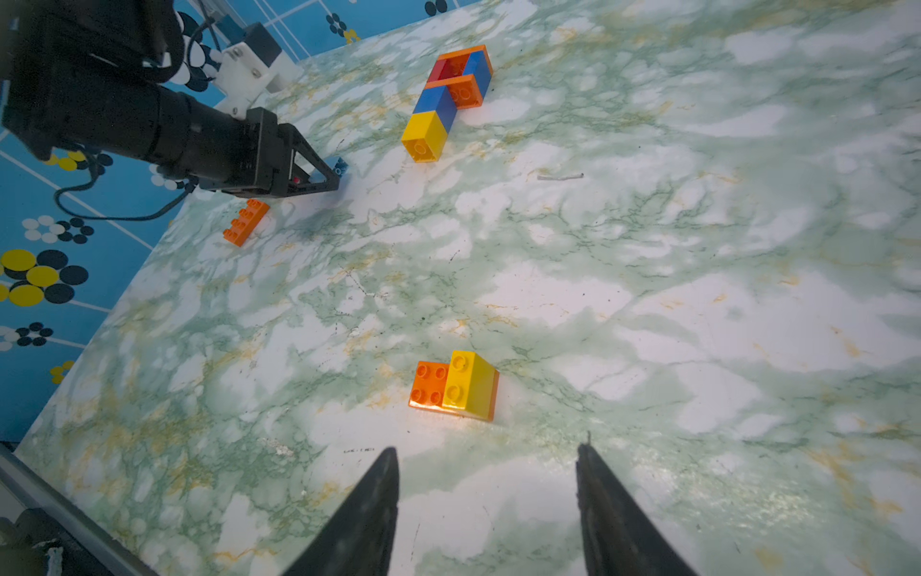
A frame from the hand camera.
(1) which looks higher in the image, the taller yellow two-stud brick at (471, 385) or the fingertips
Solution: The taller yellow two-stud brick at (471, 385) is higher in the image.
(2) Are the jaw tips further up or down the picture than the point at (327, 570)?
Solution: In the picture, the jaw tips appear further up.
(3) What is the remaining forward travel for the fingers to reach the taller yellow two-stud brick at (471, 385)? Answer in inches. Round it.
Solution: Estimated 3 in.
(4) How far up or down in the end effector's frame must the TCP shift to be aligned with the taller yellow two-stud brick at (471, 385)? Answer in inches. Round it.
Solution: Move 2 in down.
